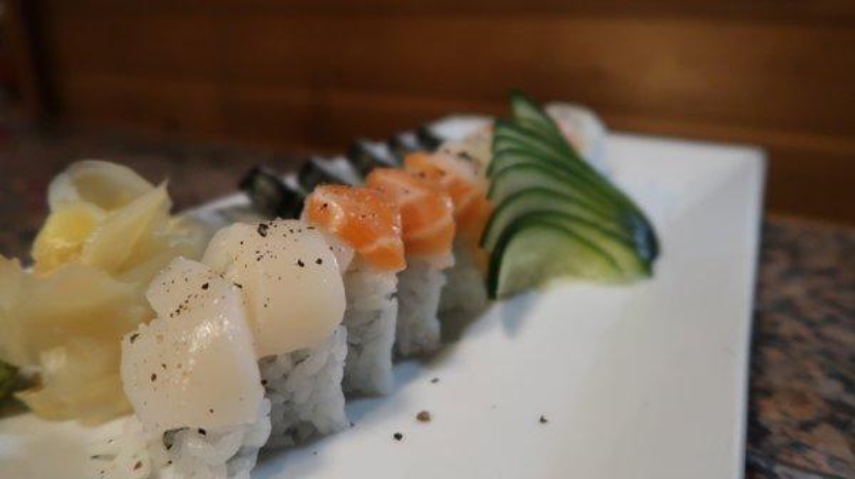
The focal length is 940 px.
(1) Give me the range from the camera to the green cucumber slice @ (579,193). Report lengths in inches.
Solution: The camera sees the green cucumber slice @ (579,193) at a depth of 10.4 inches.
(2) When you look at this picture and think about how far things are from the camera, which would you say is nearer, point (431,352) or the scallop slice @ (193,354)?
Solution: Comparing how far point (431,352) and the scallop slice @ (193,354) are from the camera, the nearer is the scallop slice @ (193,354).
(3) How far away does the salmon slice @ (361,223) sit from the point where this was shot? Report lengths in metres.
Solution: The salmon slice @ (361,223) appears at a camera distance of 0.195 metres.
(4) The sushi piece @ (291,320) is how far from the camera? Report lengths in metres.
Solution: The range from the camera to the sushi piece @ (291,320) is 0.176 metres.
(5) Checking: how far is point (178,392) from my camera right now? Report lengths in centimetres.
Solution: Along the camera's viewing axis, point (178,392) is 16.6 centimetres out.
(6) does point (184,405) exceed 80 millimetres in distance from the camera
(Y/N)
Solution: Y
